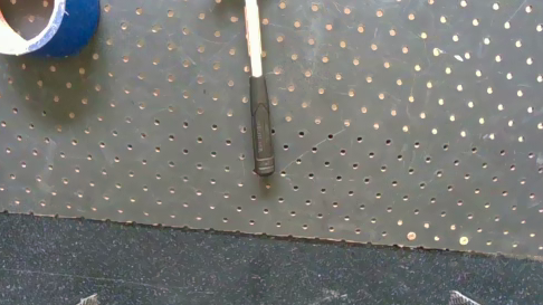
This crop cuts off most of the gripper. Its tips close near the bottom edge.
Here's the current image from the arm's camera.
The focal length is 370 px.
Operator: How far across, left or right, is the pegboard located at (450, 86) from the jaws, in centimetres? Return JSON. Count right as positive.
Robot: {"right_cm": 14.3}
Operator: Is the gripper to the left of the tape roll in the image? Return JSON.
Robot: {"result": false}
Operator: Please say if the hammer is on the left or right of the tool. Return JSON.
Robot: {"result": "left"}
